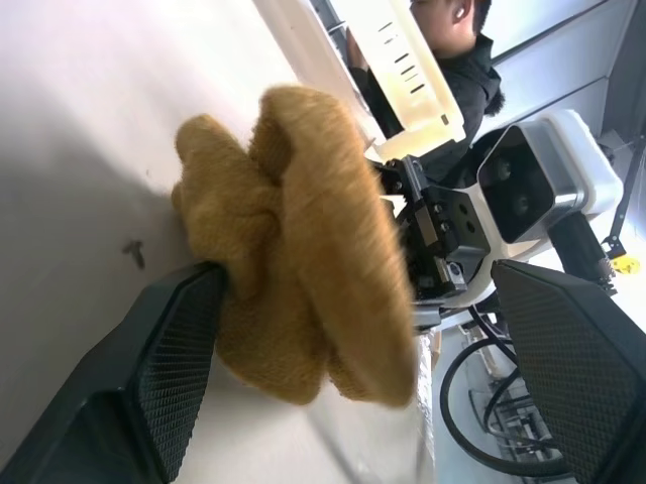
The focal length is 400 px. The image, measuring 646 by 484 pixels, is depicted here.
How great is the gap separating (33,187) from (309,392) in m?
0.084

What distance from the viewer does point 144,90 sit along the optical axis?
142mm

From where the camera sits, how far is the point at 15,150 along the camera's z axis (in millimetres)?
91

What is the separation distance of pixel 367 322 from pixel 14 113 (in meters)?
0.097

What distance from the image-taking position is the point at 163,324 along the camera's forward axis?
0.066 metres

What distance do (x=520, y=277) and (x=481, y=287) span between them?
11.0 cm

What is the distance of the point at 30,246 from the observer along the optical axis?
0.273ft

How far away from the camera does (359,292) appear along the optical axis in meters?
0.079

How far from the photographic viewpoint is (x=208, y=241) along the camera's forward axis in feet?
0.310

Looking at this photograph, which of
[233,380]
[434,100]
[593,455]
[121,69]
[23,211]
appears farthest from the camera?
[434,100]

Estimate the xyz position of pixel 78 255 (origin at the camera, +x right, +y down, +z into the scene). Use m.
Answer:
(-0.056, 0.002, 0.091)

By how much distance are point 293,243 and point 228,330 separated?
0.110 feet

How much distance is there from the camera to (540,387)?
80 mm

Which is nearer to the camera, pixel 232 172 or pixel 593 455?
pixel 593 455

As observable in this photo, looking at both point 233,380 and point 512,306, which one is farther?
point 233,380

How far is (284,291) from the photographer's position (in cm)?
9.9

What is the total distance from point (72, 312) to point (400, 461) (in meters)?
0.166

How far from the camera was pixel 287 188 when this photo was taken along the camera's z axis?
0.084 meters

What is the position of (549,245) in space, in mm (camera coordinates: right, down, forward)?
(95, 0, 165)

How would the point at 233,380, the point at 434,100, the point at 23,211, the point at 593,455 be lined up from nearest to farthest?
the point at 593,455 → the point at 23,211 → the point at 233,380 → the point at 434,100

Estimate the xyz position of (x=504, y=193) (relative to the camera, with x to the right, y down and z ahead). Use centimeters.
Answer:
(7.3, -2.2, 16.0)

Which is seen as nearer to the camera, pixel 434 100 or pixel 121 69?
pixel 121 69

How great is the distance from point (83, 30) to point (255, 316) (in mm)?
112
